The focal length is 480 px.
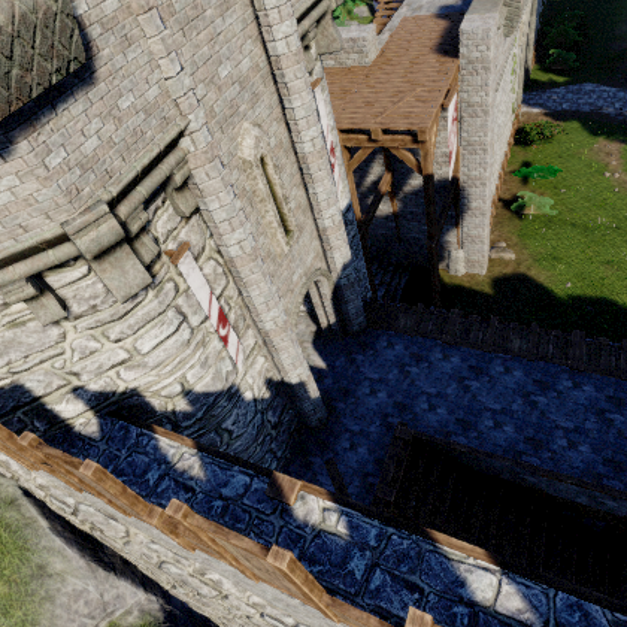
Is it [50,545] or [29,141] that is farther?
[50,545]

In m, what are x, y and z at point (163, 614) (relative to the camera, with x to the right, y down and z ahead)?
(-2.99, 5.88, 10.12)

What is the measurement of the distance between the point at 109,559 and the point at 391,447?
6.30m

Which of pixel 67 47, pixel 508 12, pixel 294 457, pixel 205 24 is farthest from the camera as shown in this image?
pixel 508 12

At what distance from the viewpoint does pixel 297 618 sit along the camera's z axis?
8.97 m

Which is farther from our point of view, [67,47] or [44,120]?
[44,120]

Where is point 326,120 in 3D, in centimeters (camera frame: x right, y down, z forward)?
(27, -418, 987)

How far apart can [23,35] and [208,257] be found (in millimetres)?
4370

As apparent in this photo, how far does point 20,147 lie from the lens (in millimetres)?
4168

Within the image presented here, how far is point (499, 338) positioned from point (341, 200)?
547 cm

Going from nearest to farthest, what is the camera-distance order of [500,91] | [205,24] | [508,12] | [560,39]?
1. [205,24]
2. [508,12]
3. [500,91]
4. [560,39]

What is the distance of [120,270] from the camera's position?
18.8 ft

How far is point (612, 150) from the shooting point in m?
25.1

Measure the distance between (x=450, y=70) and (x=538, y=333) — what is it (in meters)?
8.39

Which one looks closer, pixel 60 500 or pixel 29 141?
pixel 29 141

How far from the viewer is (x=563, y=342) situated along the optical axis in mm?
12203

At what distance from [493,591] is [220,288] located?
218 inches

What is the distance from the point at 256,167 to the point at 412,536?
5918 millimetres

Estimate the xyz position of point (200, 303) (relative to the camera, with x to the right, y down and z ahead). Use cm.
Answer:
(-172, -19, 727)

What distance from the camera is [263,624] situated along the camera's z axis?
373 inches

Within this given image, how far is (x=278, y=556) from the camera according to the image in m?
3.83

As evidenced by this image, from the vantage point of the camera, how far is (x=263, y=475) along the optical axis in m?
6.48

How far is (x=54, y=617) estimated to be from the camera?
28.8ft
